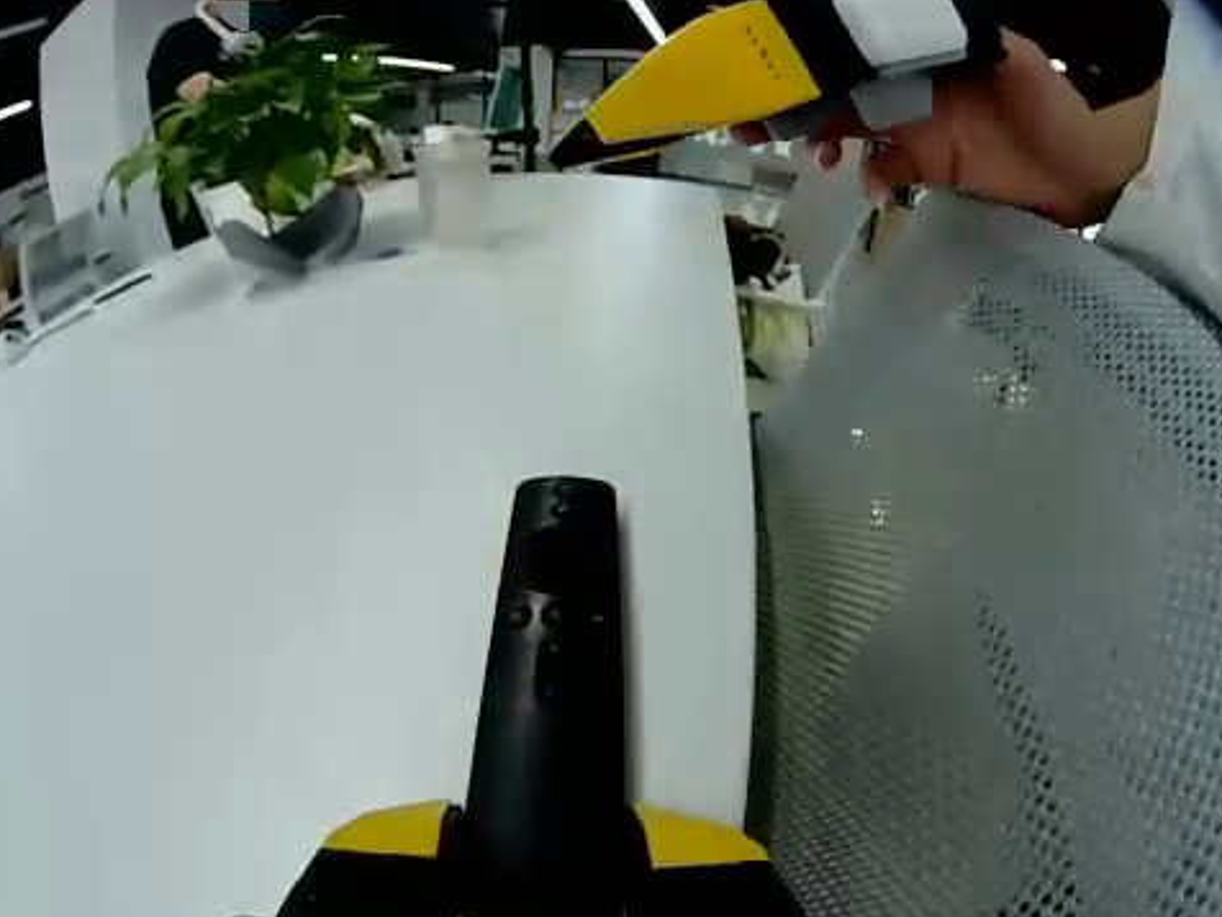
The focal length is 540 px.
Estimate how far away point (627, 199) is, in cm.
84.5
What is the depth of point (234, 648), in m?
0.161
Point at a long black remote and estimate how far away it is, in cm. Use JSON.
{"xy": [548, 810], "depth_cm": 10.4}
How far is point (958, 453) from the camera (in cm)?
13.2
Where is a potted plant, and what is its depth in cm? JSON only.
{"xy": [273, 129], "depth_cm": 41.6}
